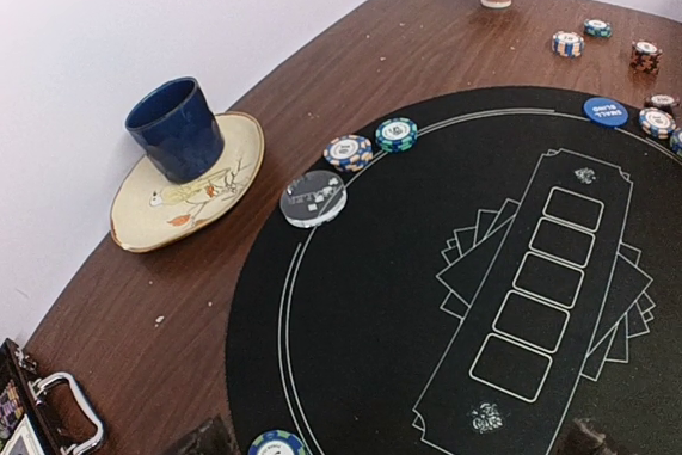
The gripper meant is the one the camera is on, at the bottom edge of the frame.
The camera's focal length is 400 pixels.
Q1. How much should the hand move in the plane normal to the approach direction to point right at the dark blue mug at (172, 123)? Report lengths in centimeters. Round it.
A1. The gripper should go 21 centimeters to the left and 5 centimeters up.

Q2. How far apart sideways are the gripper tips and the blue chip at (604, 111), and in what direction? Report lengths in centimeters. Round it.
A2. Something like 21 centimeters to the right.

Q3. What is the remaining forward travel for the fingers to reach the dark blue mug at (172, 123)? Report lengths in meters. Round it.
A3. 0.29 meters along the approach axis.

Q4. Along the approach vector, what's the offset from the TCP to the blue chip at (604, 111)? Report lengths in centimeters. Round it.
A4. 32 centimeters from the fingertips.

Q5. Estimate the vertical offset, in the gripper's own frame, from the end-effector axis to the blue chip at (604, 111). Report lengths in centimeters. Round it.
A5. For the arm to point straight at the blue chip at (604, 111), its up/down shift in the gripper's frame is 6 centimeters up.

